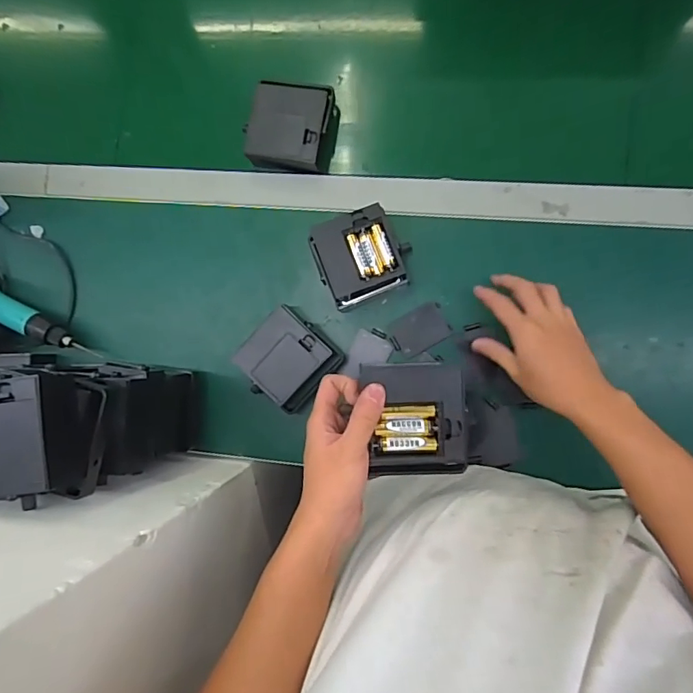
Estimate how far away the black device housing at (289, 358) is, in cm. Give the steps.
Edge pixels: (314, 328), (255, 393)
Actual size ≈ 9.8 cm
Size in pixels = √((314 - 255)² + (393 - 328)²) = 88 px
Focal length ≈ 490 px
Depth = focal length · actual size / size in pixels = 490 · 9.8 / 88 = 54.6 cm
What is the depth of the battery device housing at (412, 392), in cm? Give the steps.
Edge pixels: (412, 363), (412, 473)
Actual size ≈ 9.2 cm
Size in pixels = 473 - 363 = 110 px
Depth = focal length · actual size / size in pixels = 490 · 9.2 / 110 = 41.0 cm
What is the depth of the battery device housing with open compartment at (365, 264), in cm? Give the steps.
Edge pixels: (323, 283), (410, 244)
Actual size ≈ 10.5 cm
Size in pixels = √((410 - 323)² + (283 - 244)²) = 95 px
Depth = focal length · actual size / size in pixels = 490 · 10.5 / 95 = 54.2 cm
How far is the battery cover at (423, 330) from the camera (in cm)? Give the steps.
Edge pixels: (393, 345), (444, 316)
Actual size ≈ 6.6 cm
Size in pixels = √((444 - 393)² + (345 - 316)²) = 59 px
Depth = focal length · actual size / size in pixels = 490 · 6.6 / 59 = 54.8 cm
